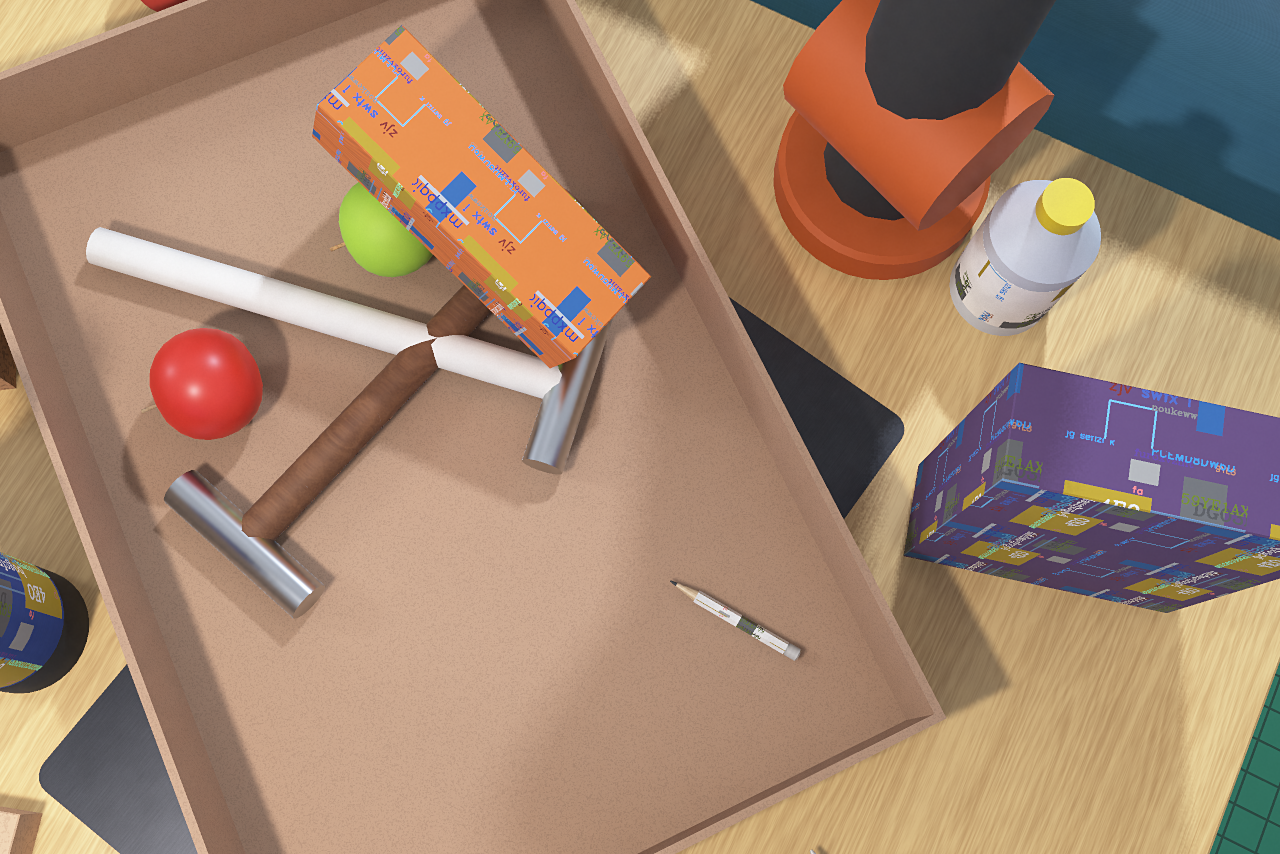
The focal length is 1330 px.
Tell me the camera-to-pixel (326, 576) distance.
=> 827 mm
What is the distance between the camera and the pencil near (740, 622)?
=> 819 mm
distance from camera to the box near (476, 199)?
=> 760 mm
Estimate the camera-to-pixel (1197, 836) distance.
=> 803 mm
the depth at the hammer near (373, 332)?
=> 844 mm
